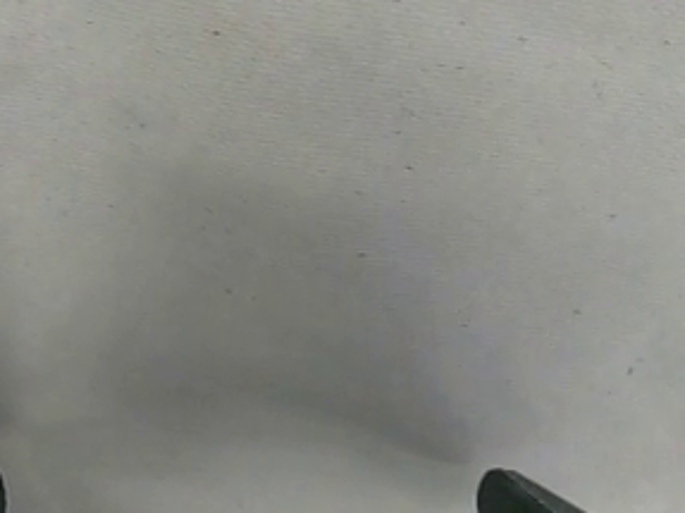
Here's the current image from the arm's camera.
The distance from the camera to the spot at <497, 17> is 138mm.
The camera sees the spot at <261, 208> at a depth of 146mm.
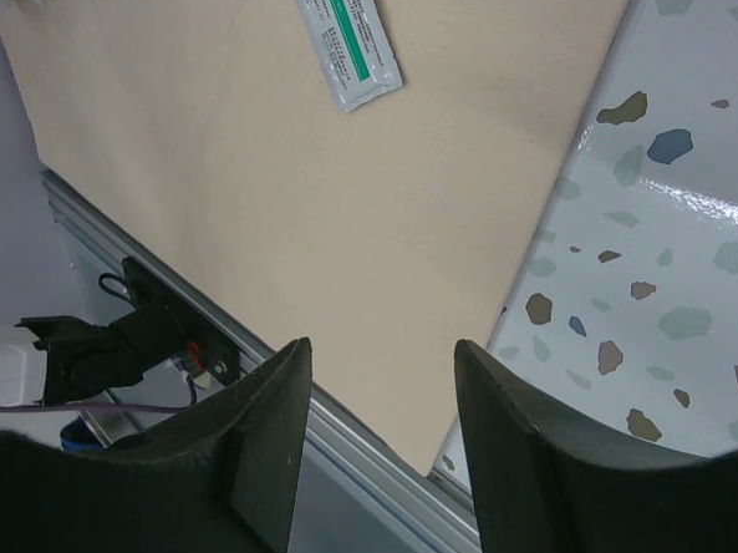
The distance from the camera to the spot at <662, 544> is 43mm.
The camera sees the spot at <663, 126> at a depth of 181mm.
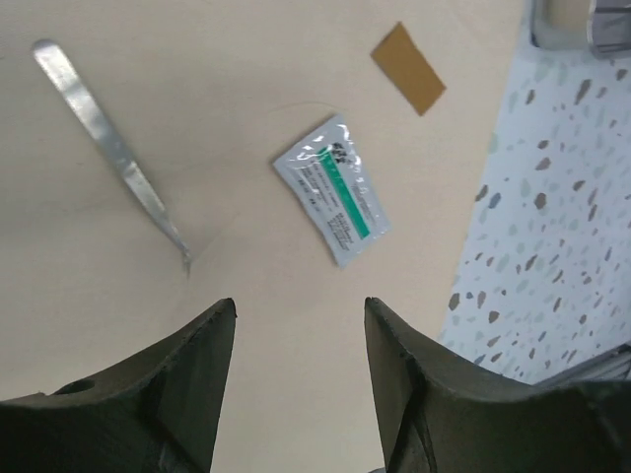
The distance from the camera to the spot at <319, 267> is 257mm.
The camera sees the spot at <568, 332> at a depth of 522mm.
